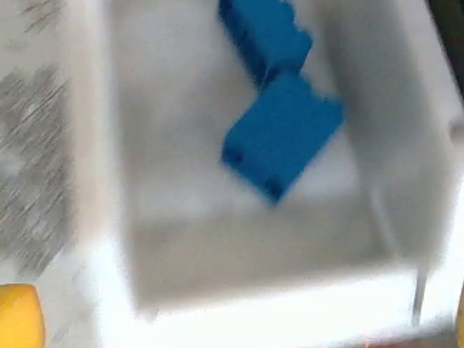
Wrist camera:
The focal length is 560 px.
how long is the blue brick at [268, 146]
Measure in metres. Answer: Maybe 0.044 m.
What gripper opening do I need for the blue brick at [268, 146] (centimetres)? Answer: Around 3.1 cm across.
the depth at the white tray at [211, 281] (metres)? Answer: The camera is 0.224 m from the white tray at [211, 281].
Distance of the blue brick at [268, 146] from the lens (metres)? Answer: Its depth is about 0.212 m.
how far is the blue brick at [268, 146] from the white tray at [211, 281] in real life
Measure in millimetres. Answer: It comes to 61 mm.
